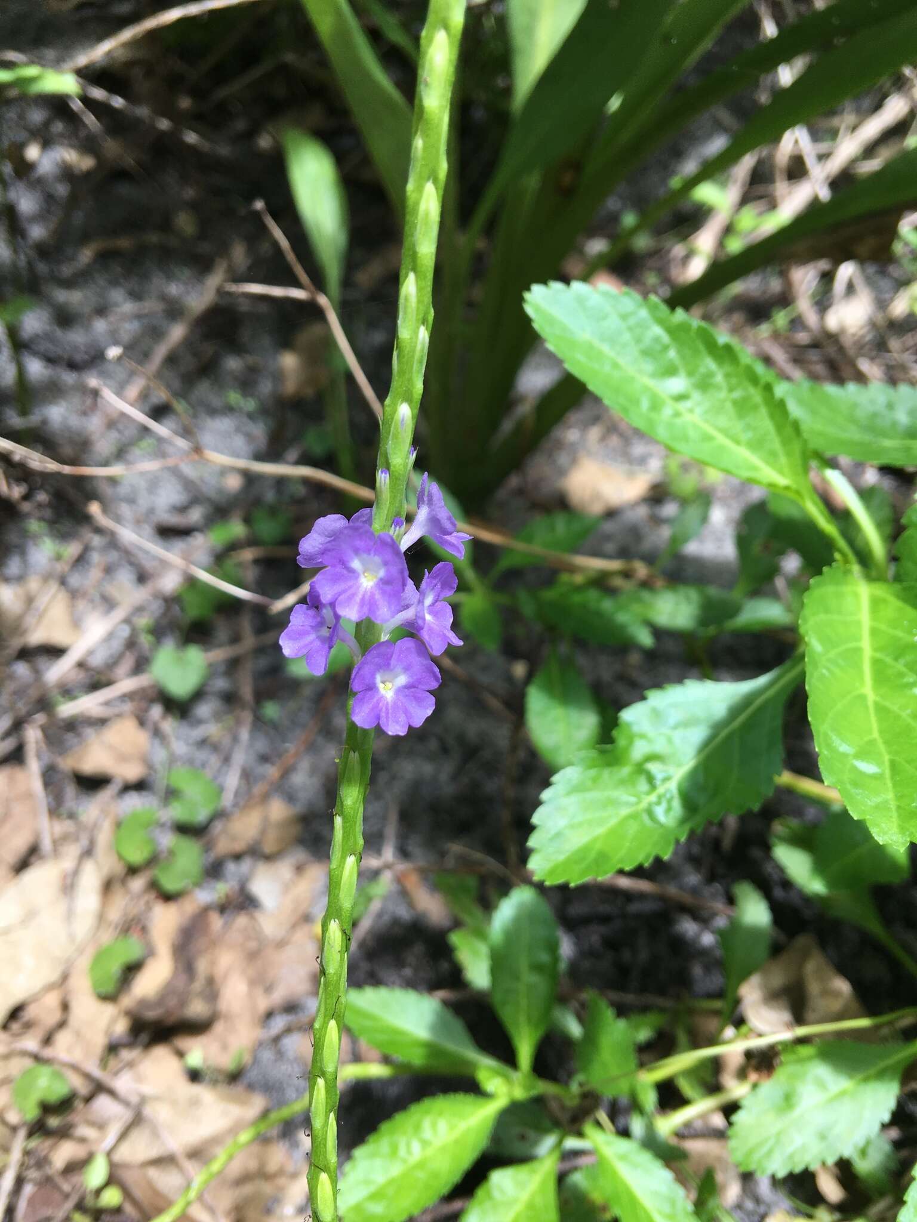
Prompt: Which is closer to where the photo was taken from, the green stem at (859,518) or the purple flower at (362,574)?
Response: the purple flower

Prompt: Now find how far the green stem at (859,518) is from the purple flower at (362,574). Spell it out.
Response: twelve centimetres

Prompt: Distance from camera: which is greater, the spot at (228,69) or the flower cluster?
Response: the spot at (228,69)

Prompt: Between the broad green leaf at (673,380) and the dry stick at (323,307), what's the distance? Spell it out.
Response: eleven centimetres

